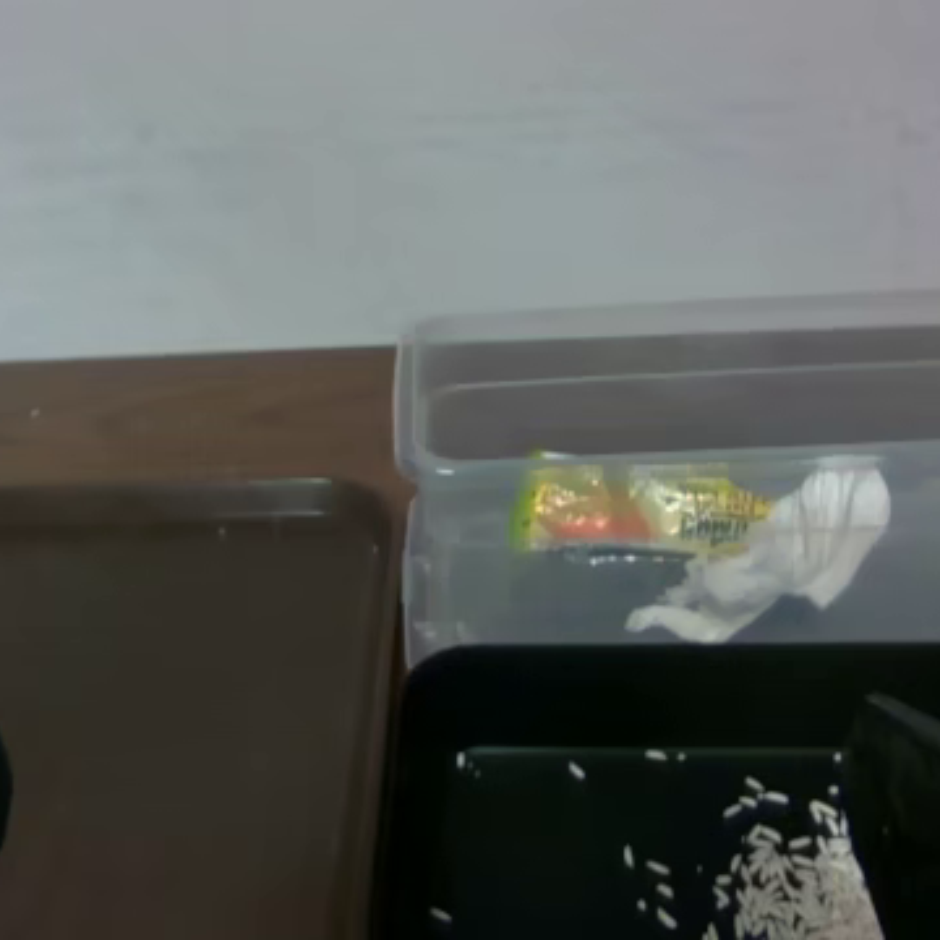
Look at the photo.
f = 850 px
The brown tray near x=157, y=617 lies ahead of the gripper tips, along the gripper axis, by 0.24 m.
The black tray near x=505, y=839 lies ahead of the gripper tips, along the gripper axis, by 0.12 m.
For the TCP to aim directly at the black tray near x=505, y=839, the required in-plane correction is 0.03 m to the right and 0.15 m down.
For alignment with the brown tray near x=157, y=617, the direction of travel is left.
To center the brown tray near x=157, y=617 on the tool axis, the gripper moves 0.11 m to the left and 0.15 m down.
